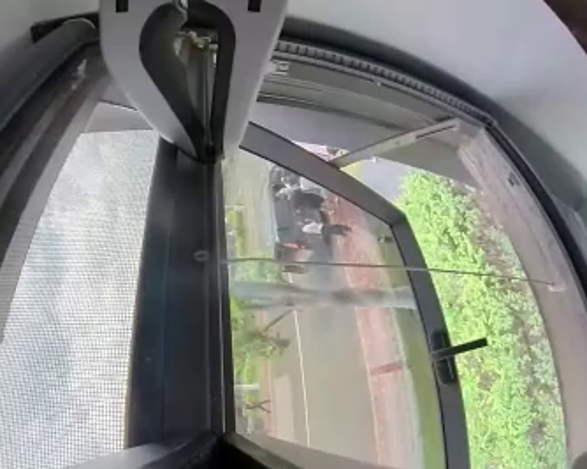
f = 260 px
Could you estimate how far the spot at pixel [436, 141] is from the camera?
636 millimetres

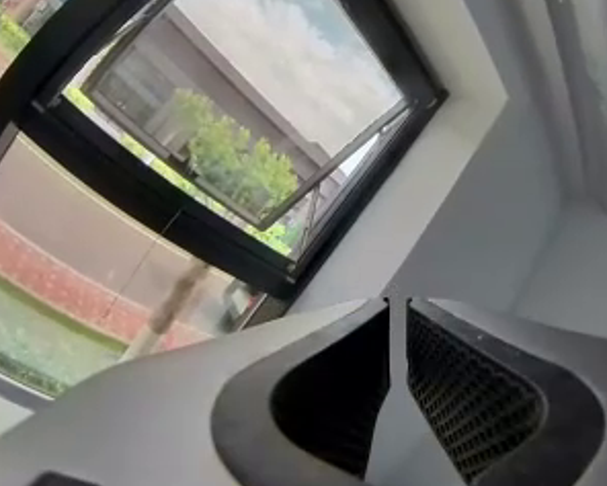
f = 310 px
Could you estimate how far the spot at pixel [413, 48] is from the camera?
767 millimetres

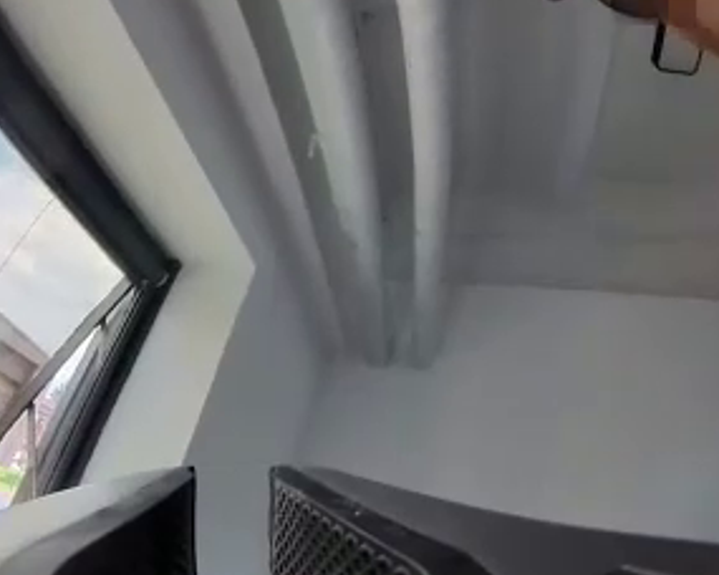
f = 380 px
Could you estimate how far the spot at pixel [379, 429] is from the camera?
1741 millimetres

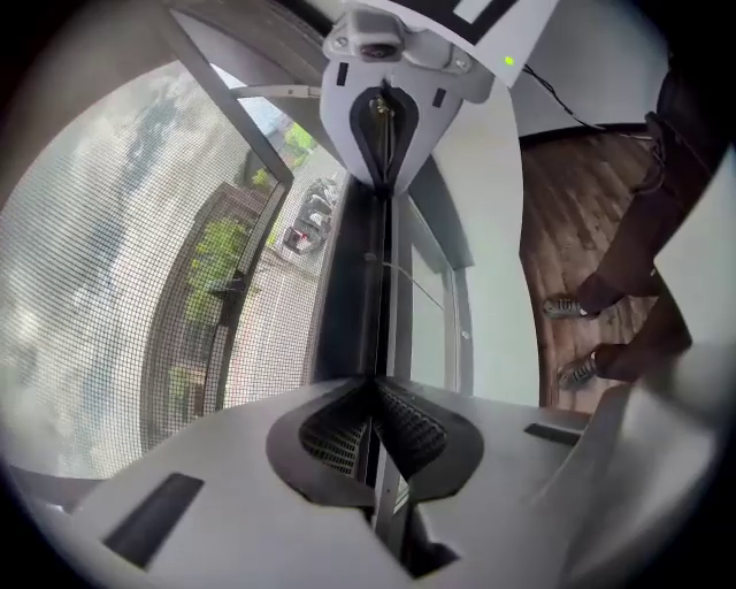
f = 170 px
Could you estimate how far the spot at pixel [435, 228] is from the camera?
645 millimetres

